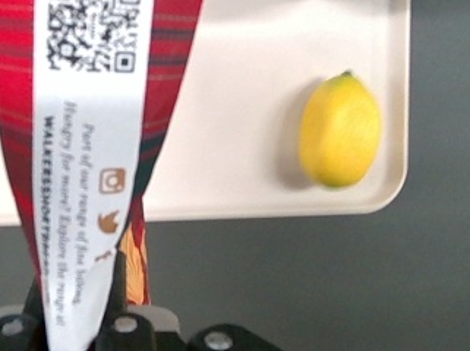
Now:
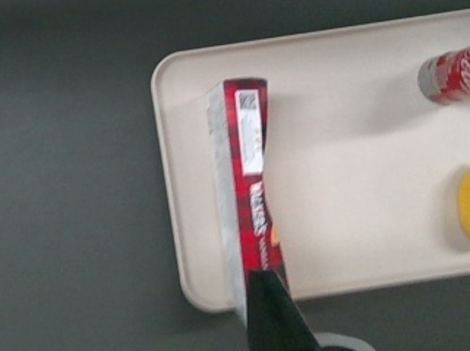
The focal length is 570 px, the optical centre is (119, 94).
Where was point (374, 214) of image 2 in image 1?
[190, 126]
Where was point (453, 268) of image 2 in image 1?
[277, 207]
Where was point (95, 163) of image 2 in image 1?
out of view
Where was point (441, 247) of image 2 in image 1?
[267, 180]
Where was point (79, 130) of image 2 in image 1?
out of view
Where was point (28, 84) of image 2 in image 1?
out of view
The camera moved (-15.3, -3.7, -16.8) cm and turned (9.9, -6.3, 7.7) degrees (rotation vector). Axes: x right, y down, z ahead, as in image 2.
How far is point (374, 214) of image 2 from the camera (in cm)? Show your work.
Same point in image 1: (190, 126)
Lens distortion: small
With the camera's turn undone = (190, 126) rotated by (-9.9, 6.3, -7.7) degrees = (268, 214)
Shift in x = 268 - 374 = -106 px
Pixels from centre = 268 - 119 = 149 px
Depth = (focal length * move right - pixels from centre * move ahead) / shift = (570 * (-15.3) - 149 * (-16.8)) / (-106) = (-8721 - (-2503.2)) / (-106) = -6217.8 / (-106) = 58.7 cm
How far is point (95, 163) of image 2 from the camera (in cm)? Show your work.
Same point in image 1: out of view, so can't triangulate
Depth by eye ≈ 59.6 cm
